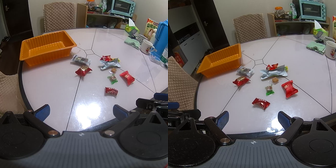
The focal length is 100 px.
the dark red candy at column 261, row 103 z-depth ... 32 centimetres.
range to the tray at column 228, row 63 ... 49 centimetres.
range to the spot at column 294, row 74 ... 40 centimetres.
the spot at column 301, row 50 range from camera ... 52 centimetres.
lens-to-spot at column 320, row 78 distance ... 34 centimetres.
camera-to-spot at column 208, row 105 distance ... 39 centimetres.
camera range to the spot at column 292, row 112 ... 28 centimetres.
